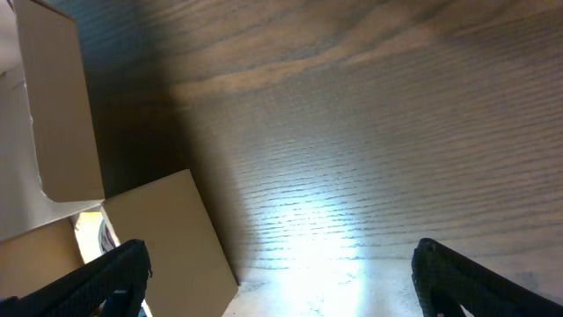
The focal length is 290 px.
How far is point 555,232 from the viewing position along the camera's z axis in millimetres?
200

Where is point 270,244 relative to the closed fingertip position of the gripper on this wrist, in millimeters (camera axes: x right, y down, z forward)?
(-8, 47, 175)

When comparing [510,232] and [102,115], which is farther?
[102,115]

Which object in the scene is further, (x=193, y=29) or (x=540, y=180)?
(x=193, y=29)

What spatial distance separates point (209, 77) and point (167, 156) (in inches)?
3.55

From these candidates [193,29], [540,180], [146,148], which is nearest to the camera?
[540,180]

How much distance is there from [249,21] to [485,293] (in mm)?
229

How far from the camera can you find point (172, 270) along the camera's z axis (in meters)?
0.220

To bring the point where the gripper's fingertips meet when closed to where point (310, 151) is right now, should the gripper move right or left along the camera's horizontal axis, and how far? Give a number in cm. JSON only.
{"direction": "right", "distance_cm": 2.7}

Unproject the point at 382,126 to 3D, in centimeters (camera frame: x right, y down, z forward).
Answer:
(7.9, -2.4, 21.8)

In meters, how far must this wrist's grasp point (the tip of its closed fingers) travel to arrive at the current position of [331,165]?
0.151

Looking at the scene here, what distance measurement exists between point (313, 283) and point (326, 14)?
0.754 feet

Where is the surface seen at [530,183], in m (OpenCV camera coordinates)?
(0.176, 0.019, 0.198)

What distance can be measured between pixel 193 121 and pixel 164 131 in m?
0.035

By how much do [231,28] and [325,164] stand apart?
0.137m

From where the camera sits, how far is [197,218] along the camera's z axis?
0.265 metres

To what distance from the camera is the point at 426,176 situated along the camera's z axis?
21.7cm

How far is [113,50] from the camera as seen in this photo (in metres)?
0.274

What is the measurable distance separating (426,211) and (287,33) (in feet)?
0.582

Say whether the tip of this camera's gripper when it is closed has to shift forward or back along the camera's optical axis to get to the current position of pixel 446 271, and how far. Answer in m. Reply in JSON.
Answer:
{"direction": "back", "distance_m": 0.018}

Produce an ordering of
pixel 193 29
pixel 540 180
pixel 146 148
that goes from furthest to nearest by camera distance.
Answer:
1. pixel 146 148
2. pixel 193 29
3. pixel 540 180

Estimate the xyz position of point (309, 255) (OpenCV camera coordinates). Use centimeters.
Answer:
(2.8, 9.0, 26.0)

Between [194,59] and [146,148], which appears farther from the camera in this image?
[146,148]

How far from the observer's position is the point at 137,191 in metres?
0.211

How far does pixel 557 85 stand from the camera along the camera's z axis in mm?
182

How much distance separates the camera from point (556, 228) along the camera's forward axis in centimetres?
19.9

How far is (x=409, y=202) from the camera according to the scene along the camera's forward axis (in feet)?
0.737
